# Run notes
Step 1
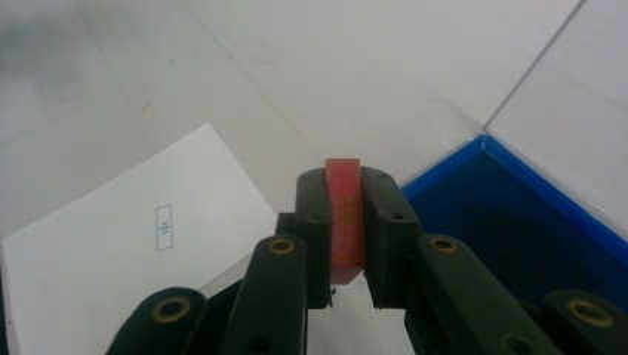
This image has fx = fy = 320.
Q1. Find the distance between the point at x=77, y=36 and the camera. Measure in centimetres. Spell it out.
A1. thirty-two centimetres

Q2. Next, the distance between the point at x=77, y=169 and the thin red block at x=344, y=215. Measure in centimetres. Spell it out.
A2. twenty-two centimetres

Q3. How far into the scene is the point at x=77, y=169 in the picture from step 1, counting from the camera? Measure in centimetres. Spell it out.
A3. twenty-three centimetres

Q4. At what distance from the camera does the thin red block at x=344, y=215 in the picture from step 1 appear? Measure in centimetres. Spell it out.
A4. nine centimetres

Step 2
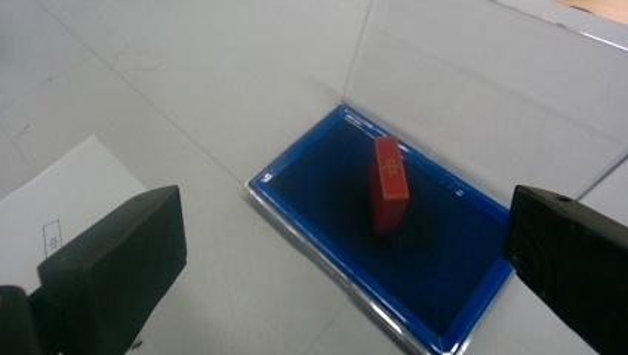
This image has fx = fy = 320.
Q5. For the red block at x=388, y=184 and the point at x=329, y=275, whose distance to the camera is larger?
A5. the point at x=329, y=275

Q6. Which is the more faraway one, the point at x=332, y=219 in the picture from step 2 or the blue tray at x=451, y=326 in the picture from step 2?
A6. the point at x=332, y=219 in the picture from step 2

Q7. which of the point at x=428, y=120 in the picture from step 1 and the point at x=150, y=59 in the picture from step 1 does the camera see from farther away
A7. the point at x=150, y=59 in the picture from step 1

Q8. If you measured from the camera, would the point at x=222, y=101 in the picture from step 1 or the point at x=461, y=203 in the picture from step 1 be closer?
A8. the point at x=461, y=203 in the picture from step 1

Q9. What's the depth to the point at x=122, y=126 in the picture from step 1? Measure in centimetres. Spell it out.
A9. twenty-five centimetres

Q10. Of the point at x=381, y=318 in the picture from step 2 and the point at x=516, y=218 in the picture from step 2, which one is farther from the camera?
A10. the point at x=381, y=318 in the picture from step 2

